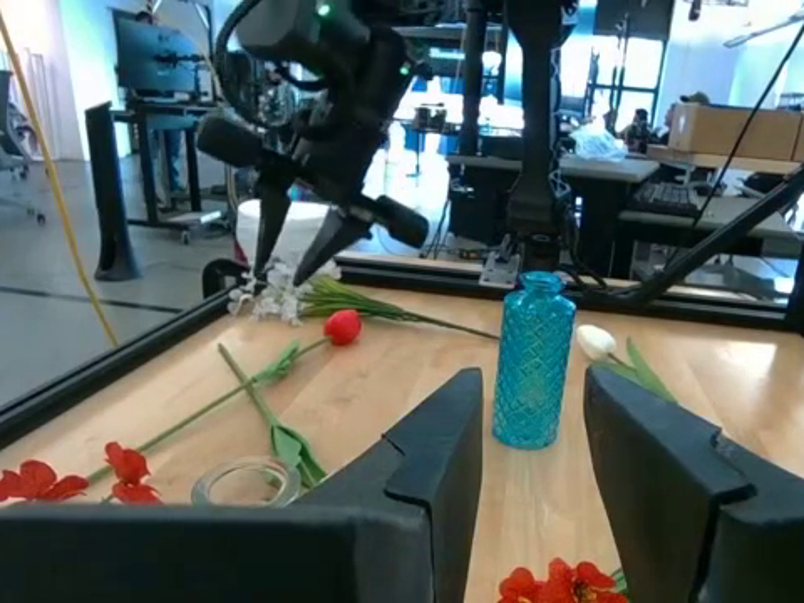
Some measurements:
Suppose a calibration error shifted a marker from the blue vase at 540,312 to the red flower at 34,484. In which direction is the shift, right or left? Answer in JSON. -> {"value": "left"}
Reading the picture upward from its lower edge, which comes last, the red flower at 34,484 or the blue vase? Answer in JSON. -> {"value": "the blue vase"}
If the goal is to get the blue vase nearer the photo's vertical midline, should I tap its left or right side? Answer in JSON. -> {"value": "right"}
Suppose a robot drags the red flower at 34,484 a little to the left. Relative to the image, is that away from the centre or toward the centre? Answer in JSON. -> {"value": "away from the centre"}
